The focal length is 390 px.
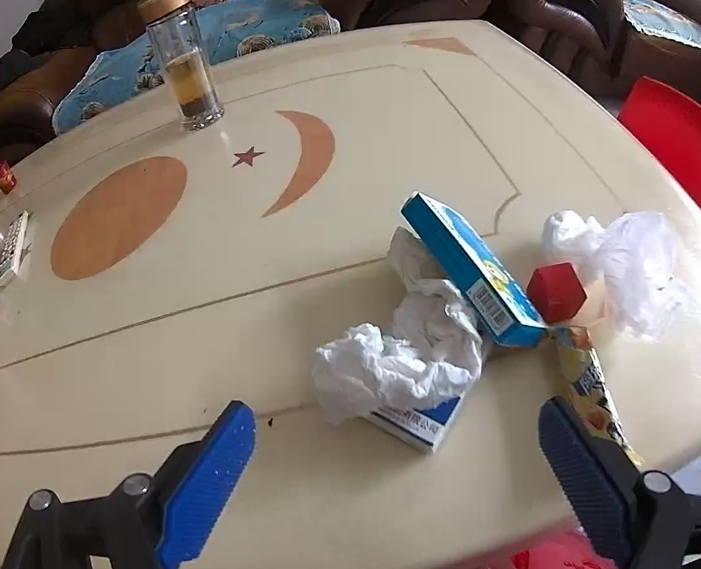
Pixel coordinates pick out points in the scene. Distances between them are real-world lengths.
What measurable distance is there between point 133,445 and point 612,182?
0.482 metres

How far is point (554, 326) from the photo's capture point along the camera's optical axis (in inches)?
9.18

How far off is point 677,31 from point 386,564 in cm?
182.9

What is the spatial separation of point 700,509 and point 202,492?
4.63 inches

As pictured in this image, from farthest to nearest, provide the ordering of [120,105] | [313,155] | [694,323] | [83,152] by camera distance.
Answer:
[120,105], [83,152], [313,155], [694,323]

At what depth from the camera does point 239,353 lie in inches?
10.52

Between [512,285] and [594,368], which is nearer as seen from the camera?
[594,368]

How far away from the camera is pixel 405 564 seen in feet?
0.571

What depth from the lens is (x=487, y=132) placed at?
0.379 metres

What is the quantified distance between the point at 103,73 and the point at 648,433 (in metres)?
1.512

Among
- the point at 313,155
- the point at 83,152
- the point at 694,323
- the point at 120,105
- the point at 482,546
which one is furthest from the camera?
the point at 120,105

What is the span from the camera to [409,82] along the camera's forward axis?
0.463m

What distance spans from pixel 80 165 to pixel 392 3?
891 mm

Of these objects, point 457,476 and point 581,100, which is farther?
point 581,100

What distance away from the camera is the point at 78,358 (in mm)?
287

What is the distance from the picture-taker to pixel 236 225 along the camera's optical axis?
344 millimetres

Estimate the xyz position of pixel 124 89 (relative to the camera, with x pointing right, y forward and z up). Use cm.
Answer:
(-68.3, 90.3, 57.3)

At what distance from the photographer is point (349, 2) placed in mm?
883

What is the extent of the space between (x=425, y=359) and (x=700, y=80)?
6.360 ft

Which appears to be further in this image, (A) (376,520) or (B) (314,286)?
(B) (314,286)

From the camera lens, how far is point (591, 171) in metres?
0.330

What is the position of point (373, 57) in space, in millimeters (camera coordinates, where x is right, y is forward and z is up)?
(25, 528, 350)

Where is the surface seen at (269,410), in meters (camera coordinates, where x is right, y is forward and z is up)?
(-0.054, 0.240, -0.080)
